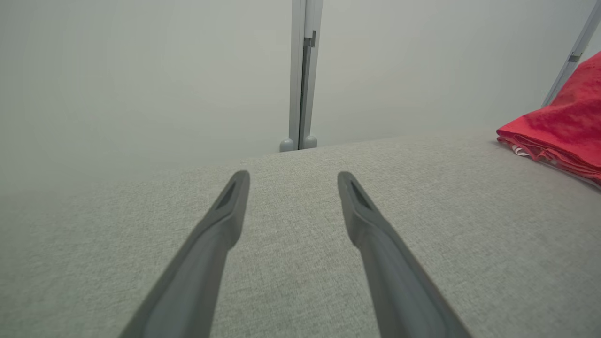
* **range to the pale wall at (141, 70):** 17.2 inches.
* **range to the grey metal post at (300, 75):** 21.6 inches.
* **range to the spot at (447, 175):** 10.5 inches.
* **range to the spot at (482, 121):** 33.3 inches.
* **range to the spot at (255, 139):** 23.3 inches.
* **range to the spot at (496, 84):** 30.4 inches.
